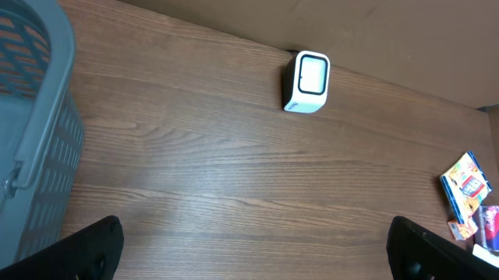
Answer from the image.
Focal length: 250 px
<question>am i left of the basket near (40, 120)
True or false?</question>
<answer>false</answer>
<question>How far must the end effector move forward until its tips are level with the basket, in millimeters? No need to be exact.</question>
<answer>About 111 millimeters.</answer>
